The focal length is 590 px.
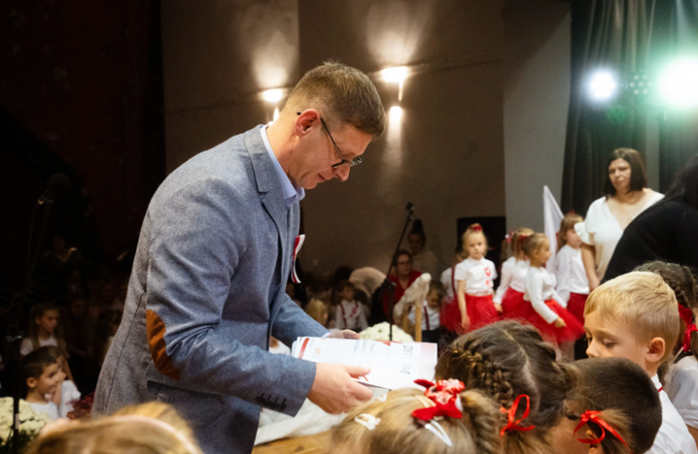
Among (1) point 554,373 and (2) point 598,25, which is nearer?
(1) point 554,373

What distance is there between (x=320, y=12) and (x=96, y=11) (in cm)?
179

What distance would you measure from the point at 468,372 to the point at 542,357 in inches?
6.1

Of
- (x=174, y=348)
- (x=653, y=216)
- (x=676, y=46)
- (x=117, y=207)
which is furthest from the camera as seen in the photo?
(x=117, y=207)

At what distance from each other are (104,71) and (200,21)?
93 centimetres

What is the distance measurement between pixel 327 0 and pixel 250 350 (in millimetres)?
4429

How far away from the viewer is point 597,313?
65.3 inches

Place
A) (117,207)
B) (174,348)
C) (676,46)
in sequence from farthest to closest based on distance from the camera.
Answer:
(117,207), (676,46), (174,348)

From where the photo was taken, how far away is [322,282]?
4793 millimetres

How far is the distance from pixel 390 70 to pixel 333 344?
3.96 meters

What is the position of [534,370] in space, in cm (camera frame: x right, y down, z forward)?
(35, 27, 112)

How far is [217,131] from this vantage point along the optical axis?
5270 millimetres

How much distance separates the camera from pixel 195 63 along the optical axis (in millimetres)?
5223

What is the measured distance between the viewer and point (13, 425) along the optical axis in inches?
85.6

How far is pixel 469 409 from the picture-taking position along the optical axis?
0.86 metres

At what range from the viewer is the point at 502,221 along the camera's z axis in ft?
14.8

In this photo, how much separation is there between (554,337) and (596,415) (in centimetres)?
240

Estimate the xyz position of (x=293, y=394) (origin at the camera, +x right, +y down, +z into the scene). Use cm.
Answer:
(-10, 30, 108)

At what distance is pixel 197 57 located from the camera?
521cm

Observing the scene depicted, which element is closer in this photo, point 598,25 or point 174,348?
point 174,348

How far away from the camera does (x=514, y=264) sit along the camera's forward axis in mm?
4008

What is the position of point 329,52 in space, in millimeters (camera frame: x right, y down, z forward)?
(-162, -1476, 5004)

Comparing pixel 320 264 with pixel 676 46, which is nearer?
pixel 676 46
